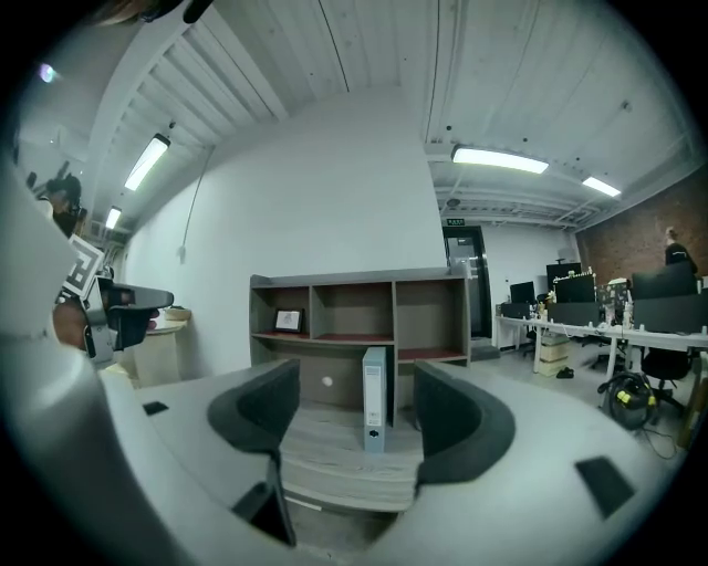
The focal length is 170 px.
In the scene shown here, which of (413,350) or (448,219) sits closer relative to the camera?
(413,350)

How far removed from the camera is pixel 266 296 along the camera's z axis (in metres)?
0.762

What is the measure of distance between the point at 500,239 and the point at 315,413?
13.769 ft

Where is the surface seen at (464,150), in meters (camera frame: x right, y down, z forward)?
(0.963, -1.138, 1.070)

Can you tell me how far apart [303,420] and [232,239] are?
1.069m

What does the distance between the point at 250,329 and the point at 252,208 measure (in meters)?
0.742

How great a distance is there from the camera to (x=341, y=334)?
68.3cm

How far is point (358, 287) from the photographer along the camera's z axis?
707mm

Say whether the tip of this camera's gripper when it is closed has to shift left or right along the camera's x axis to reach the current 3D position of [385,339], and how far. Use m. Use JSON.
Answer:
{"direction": "right", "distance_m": 0.118}

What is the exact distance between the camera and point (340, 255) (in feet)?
2.468

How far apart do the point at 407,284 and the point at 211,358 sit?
51.26 inches

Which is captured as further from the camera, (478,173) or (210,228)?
(478,173)

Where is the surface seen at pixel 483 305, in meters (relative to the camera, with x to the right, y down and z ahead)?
(2.646, 0.496, 2.863)

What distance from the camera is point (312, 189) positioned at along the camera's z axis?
0.828 meters

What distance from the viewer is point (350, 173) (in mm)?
796

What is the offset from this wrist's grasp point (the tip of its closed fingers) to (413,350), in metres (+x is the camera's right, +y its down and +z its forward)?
(0.240, 0.220, 0.497)

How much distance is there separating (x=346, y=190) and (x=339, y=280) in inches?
18.25

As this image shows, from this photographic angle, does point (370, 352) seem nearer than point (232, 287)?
Yes

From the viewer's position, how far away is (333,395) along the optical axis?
671mm

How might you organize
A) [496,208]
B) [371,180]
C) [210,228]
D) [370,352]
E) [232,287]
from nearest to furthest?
1. [370,352]
2. [371,180]
3. [232,287]
4. [210,228]
5. [496,208]

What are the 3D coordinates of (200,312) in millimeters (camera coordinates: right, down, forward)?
(-1075, 219, 921)

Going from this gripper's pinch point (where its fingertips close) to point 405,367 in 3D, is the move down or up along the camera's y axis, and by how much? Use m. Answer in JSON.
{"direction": "down", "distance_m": 0.300}

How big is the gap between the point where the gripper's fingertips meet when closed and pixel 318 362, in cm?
69.1

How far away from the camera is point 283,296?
0.776 m

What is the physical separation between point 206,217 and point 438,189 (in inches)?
107.56

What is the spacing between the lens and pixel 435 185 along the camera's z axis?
2.084 meters

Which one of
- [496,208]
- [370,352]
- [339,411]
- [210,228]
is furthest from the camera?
[496,208]
